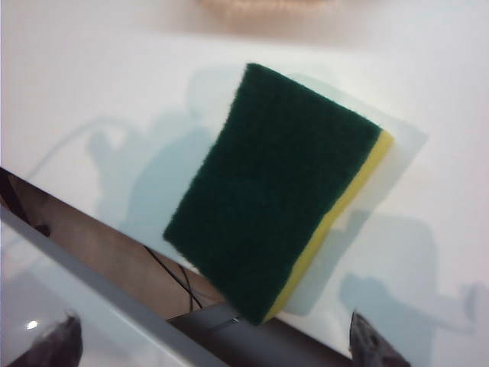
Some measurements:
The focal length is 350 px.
How far left or right, up or down, and forward or back must the fingertips move to reach the sponge @ (293, 154)? Give it in meters. -> right: 0.027 m, up: 0.013 m, forward: 0.074 m
